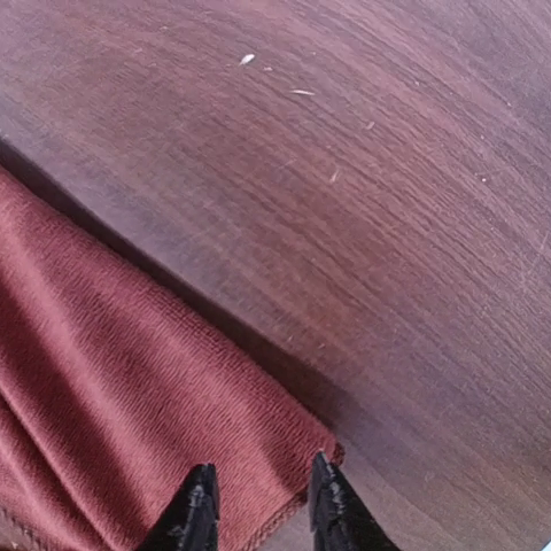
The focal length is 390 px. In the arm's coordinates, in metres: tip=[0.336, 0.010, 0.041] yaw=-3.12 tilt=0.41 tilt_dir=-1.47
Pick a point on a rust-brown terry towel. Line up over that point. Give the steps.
Rust-brown terry towel: at (75, 387)
Spot straight below the gripper: (266, 445)
Error right in the picture: about -0.069 m
Error up in the picture: about 0.015 m
Picture right, in the arm's axes = (cos(yaw), sin(yaw)) = (cos(-3.12), sin(-3.12)) = (-1.000, -0.022)
Picture up, in the arm's axes = (-sin(yaw), cos(yaw)) = (0.022, -1.000)
Move = error right * picture right + error up * picture up = -0.069 * (-1.000, -0.022) + 0.015 * (0.022, -1.000) = (0.069, -0.013) m
Target = tip + move = (0.336, 0.010) + (0.069, -0.013) = (0.405, -0.003) m
Length of the move = sqrt(0.069^2 + (-0.013)^2) = 0.070 m
Lined up already (within 0.02 m)? 0.070 >= 0.02, so no
